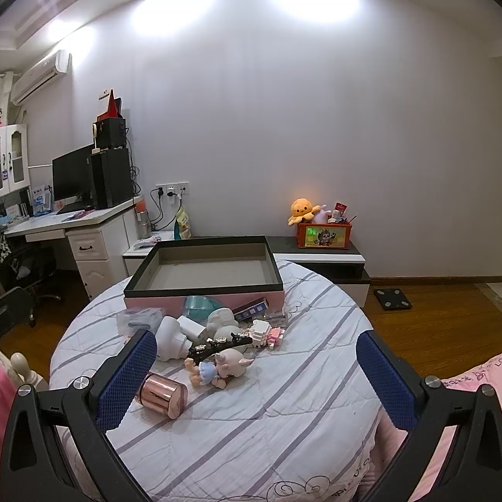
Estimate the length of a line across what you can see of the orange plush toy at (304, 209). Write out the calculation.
Real span: about 17.6 cm
Endpoints: (291, 213), (319, 205)
Span in the image = sqrt((319 - 291)^2 + (213 - 205)^2) = 29 px
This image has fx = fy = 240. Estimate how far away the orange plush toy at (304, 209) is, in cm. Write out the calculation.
Depth = focal length * real span / span in the image = 240 * 17.6 / 29 = 145.7 cm
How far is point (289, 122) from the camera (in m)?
1.302
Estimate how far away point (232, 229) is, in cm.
163.6
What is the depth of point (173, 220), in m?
1.607
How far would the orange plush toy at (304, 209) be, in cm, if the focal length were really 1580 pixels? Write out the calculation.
Depth = focal length * real span / span in the image = 1580 * 17.6 / 29 = 958.9 cm
